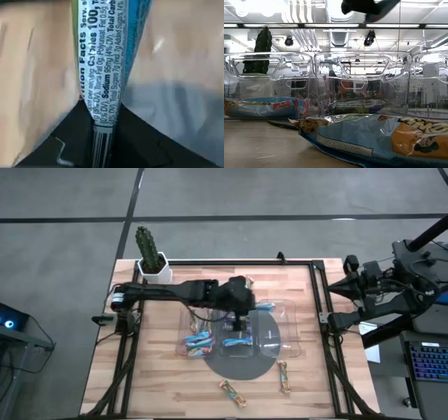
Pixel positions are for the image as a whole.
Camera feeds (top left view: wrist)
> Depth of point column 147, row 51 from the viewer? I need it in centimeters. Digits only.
42.2
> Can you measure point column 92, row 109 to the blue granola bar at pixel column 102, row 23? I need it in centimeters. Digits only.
2.7
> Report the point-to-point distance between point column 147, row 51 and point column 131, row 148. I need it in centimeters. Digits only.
36.0
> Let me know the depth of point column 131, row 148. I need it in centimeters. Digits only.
7.2
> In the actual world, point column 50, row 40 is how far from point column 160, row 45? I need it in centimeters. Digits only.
18.5
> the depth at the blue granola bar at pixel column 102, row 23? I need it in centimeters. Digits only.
8.1
